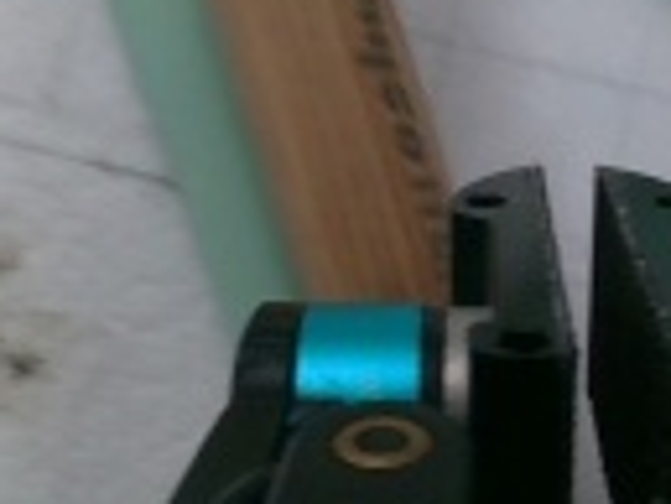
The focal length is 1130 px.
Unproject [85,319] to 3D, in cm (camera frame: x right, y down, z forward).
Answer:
(-3.1, 0.8, 14.7)

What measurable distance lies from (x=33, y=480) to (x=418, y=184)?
0.064 m

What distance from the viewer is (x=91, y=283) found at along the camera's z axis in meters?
0.146

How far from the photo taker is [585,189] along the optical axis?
5.40 inches

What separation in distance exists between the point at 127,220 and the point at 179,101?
0.017 meters

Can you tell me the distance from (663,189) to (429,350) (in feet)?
0.100

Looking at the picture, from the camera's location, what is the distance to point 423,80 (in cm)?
14.0

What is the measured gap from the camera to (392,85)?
0.402 ft

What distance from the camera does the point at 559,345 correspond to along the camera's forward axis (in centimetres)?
7.5

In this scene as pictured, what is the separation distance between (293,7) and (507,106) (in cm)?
3.3

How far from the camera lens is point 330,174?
4.73 inches

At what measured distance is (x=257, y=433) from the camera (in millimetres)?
77

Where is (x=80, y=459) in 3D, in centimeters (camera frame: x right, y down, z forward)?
(-3.1, 2.6, 14.6)

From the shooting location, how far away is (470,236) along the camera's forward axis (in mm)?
91

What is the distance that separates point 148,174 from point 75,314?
0.020 metres

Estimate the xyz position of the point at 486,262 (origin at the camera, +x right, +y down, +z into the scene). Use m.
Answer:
(0.012, 0.001, 0.089)

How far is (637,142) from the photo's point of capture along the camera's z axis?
136mm
